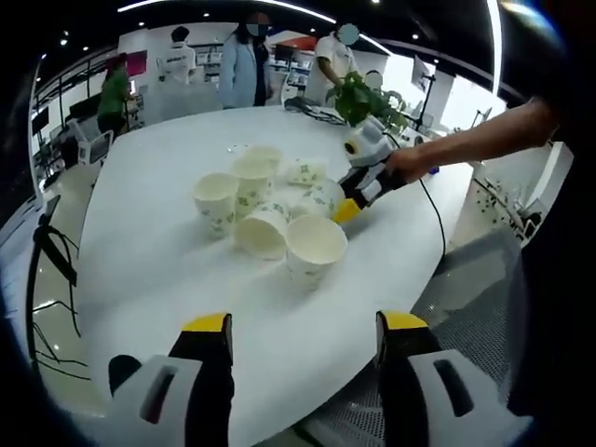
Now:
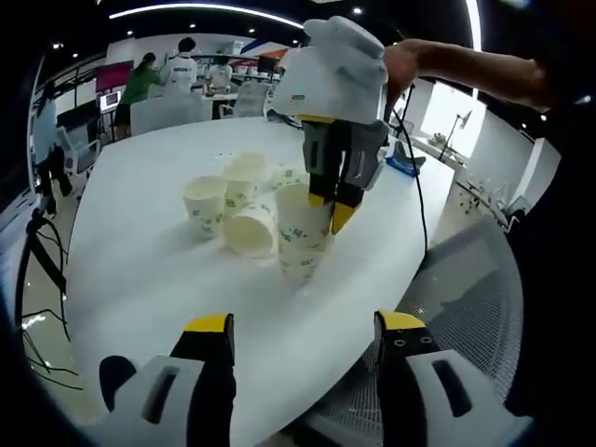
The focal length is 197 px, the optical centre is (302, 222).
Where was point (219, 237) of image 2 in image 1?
[230, 236]
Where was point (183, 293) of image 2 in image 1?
[193, 294]
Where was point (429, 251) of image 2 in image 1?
[446, 255]
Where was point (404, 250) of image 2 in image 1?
[419, 255]
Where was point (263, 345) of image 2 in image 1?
[269, 349]
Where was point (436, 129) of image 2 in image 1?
[456, 124]
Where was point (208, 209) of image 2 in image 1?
[218, 210]
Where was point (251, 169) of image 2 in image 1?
[265, 165]
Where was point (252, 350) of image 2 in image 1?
[259, 354]
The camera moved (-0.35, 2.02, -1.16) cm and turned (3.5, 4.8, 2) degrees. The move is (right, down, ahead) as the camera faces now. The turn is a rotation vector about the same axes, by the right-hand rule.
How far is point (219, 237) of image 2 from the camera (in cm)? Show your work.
Match in image 1: (230, 236)
Lens distortion: too large to triangulate
Depth ≈ 30.8 cm
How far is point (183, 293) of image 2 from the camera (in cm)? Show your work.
Match in image 1: (193, 294)
Lens distortion: too large to triangulate
Depth ≈ 21.5 cm
